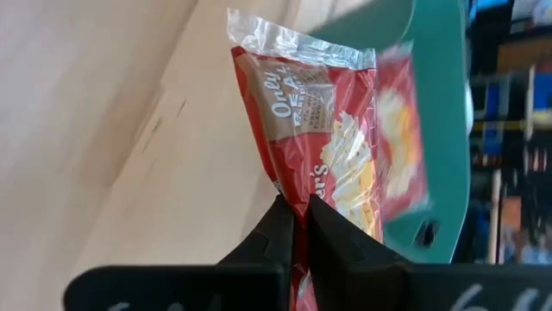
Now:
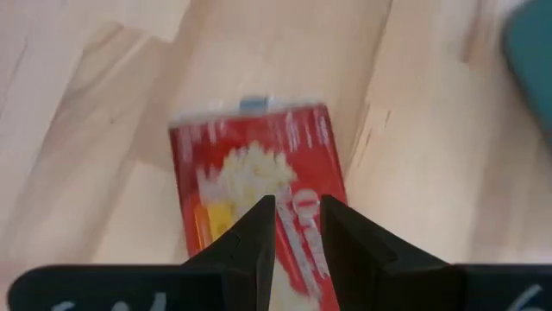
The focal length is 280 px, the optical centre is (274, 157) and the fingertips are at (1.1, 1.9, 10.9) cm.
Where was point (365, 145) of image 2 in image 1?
[152, 132]
